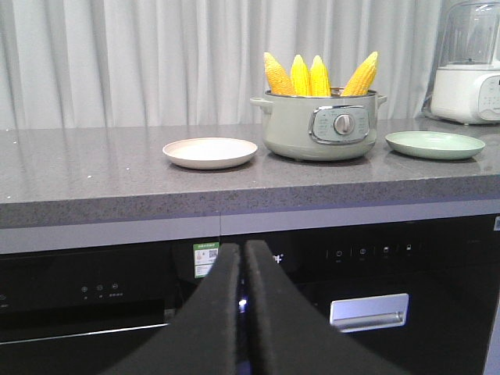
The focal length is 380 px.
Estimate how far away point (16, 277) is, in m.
0.653
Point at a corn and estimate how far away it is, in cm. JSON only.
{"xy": [360, 82], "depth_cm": 82.7}
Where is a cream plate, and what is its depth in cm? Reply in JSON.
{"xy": [195, 152], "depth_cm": 84.7}
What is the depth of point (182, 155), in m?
0.820
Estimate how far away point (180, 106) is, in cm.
121.9
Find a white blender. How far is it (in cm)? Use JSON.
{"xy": [466, 93], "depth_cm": 116.3}
